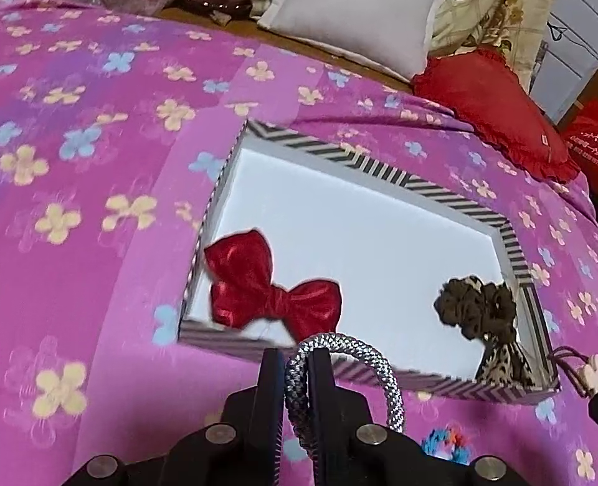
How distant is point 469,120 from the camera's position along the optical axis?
67.0cm

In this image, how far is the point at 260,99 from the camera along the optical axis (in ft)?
1.499

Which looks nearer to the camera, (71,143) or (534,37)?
(71,143)

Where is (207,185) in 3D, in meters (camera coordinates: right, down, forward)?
(-0.081, -0.052, 0.333)

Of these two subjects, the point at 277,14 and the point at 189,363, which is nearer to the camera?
the point at 189,363

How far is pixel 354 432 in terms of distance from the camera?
0.263 ft

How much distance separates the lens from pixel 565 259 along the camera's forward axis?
0.500 meters

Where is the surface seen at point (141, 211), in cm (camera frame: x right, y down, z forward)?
(-12.6, -2.6, 28.9)

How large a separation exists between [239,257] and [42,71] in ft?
1.254

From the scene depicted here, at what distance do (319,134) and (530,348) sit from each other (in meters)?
0.339

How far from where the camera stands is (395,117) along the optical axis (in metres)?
0.526

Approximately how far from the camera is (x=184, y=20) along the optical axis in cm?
68.1

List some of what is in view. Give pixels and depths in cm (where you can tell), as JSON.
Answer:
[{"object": "silver braided bracelet", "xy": [360, 370]}, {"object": "red bow", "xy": [272, 294], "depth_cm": 25.5}, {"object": "brown leopard scrunchie", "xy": [481, 316], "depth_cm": 31.2}, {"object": "striped box", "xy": [363, 161], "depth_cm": 38.3}]

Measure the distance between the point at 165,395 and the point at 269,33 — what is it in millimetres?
772

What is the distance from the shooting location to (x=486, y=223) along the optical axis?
1.389 ft

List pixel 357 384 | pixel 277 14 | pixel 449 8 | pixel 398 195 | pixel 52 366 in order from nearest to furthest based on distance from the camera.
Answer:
pixel 52 366 → pixel 357 384 → pixel 398 195 → pixel 277 14 → pixel 449 8

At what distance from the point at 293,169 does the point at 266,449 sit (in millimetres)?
330

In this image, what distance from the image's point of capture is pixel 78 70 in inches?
15.40
